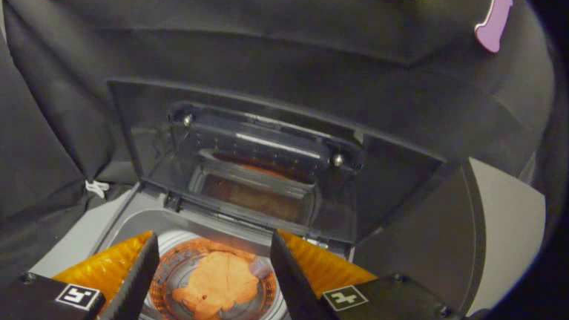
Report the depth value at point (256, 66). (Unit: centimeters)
Point (256, 66) has a depth from the camera of 47.8 cm.

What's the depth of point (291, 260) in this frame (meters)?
From the lens, point (291, 260) is about 0.119 m away.

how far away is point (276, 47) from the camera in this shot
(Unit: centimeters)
Relative to the camera, point (276, 47) sits at a depth of 43.8 cm.

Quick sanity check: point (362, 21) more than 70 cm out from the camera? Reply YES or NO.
NO

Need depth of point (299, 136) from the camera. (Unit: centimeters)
From the lens, point (299, 136) is about 22.0 cm away.

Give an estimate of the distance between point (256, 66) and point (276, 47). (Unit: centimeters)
A string stretched from point (256, 66) to point (276, 47) would measure 6.9 cm.

